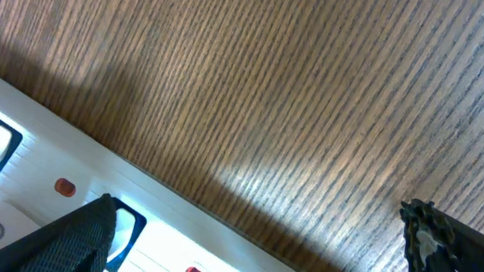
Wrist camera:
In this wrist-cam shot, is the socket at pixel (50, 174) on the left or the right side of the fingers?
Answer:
left
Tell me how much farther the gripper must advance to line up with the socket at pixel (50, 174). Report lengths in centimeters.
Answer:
1.2
